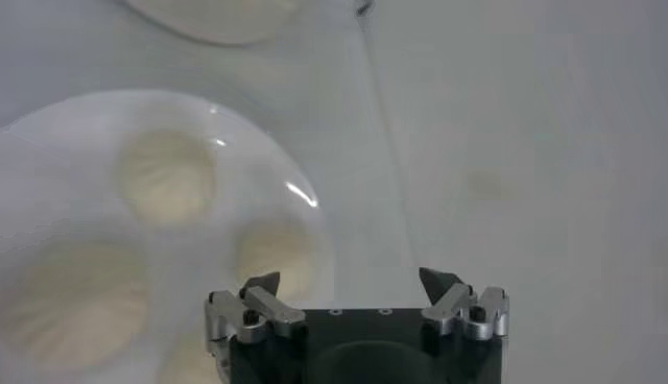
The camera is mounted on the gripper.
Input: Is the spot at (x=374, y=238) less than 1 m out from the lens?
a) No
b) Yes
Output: b
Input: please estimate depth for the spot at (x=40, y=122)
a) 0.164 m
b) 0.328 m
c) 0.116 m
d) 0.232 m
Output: d
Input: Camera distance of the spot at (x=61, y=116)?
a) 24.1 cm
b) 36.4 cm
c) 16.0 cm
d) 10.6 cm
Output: a
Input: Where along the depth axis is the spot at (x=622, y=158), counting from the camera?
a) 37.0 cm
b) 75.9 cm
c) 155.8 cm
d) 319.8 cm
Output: a
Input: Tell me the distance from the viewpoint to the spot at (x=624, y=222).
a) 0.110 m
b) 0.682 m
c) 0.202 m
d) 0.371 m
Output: d
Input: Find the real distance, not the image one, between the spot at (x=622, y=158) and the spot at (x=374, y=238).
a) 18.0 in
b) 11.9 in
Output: b
